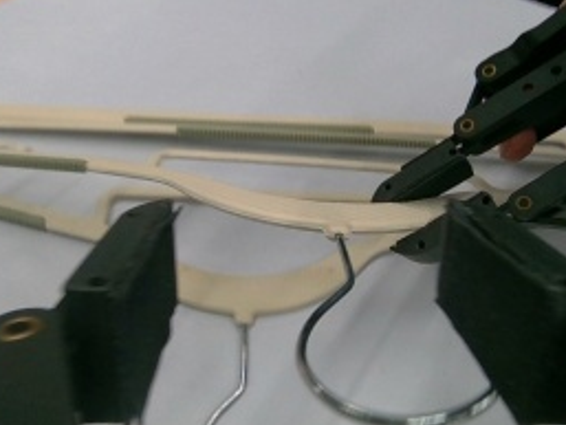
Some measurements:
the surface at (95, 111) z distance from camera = 11 inches
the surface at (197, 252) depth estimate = 9 inches
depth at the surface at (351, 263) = 9 inches
